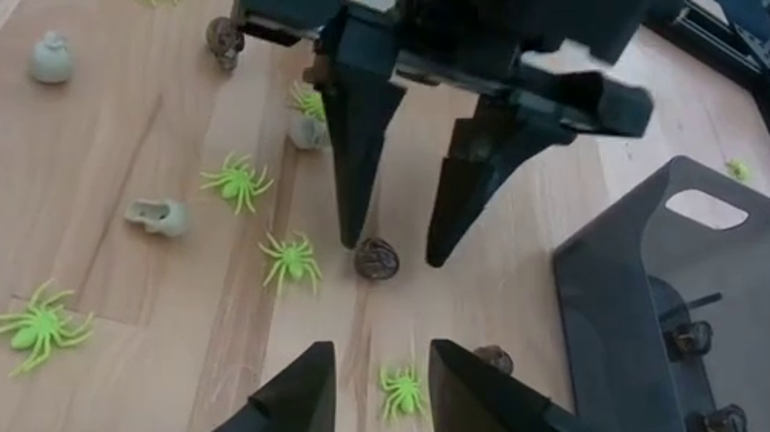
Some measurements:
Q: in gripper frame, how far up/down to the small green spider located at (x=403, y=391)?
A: down 7.1 cm
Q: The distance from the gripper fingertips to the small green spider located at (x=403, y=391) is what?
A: 12.0 cm
